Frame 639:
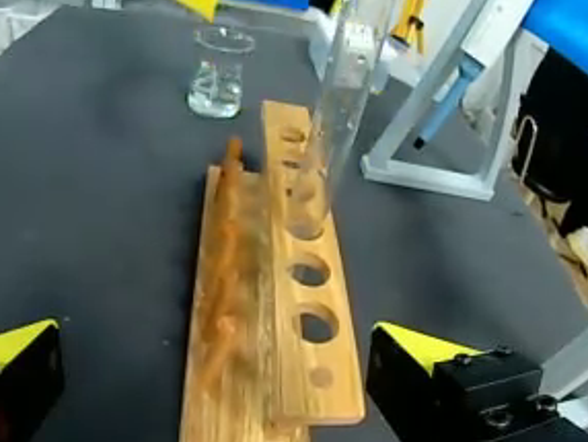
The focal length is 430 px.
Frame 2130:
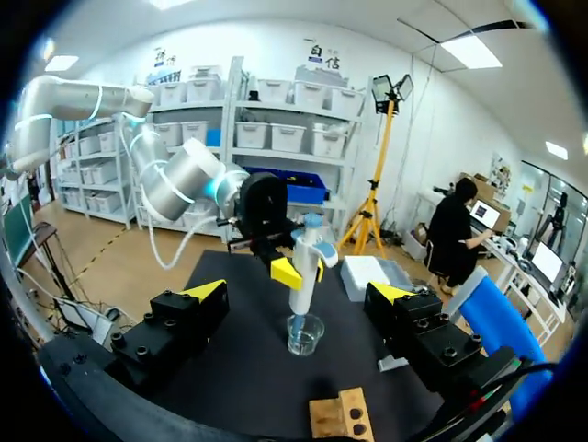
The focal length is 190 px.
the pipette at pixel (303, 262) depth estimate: 8 in
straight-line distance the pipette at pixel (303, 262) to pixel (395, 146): 96 in
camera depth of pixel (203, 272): 20 in
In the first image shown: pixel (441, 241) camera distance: 15 in
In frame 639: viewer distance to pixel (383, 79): 24 in
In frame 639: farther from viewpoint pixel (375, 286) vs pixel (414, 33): pixel (414, 33)
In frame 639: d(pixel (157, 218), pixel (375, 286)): 7 in
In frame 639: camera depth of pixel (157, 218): 13 in
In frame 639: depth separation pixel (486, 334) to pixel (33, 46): 7 in
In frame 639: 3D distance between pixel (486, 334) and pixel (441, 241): 4 in
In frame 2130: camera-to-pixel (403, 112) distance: 76 in
